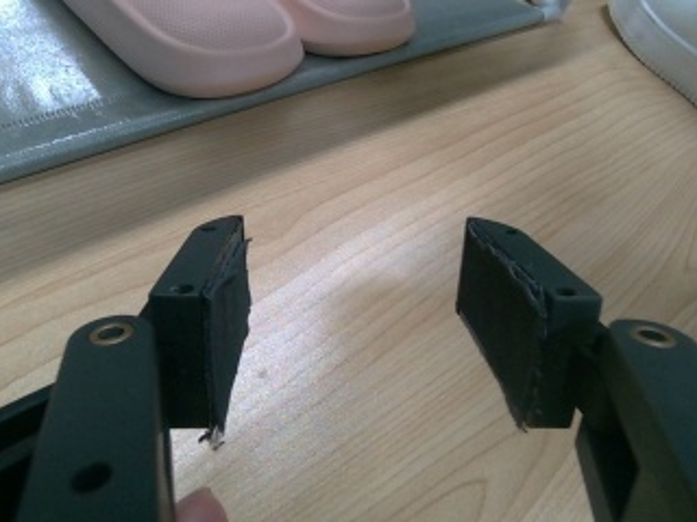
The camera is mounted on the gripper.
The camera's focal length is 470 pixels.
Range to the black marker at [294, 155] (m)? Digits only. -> Not visible
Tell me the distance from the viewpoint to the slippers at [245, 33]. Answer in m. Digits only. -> 0.224
